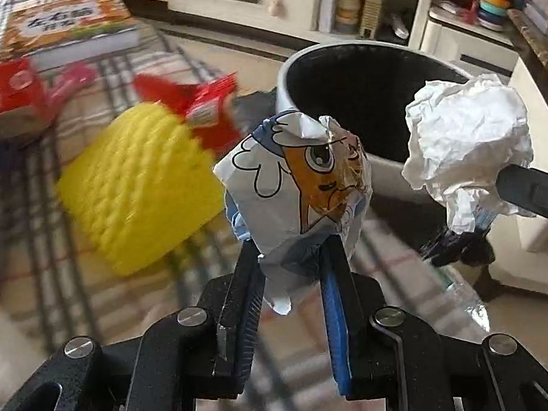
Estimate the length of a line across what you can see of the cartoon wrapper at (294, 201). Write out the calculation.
Physical size ≈ 3.4 cm
Endpoints: (241, 142), (327, 236)
Apparent size = √((327 − 241)² + (236 − 142)²) = 127 px
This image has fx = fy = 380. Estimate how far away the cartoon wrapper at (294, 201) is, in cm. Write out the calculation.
Depth = focal length × physical size / apparent size = 380 × 3.4 / 127 = 10.2 cm
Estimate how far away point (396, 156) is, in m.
0.409
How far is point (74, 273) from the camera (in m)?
0.168
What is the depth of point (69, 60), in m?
0.321
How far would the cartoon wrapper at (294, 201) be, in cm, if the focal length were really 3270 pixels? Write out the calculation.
Depth = focal length × physical size / apparent size = 3270 × 3.4 / 127 = 87.5 cm
